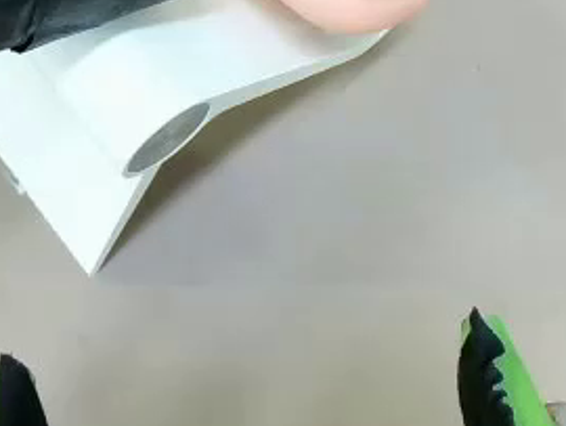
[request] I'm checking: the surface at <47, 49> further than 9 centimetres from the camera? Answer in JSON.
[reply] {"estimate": true}
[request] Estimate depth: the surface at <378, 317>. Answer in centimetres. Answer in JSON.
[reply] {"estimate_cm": 23.8}
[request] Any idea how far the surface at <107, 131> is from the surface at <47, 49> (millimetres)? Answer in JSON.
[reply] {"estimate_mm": 23}
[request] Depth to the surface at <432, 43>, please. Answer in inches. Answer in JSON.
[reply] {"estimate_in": 9.5}
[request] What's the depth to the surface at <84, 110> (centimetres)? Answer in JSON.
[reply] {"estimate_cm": 15.3}
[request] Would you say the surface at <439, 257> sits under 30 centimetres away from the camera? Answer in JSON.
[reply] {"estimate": true}
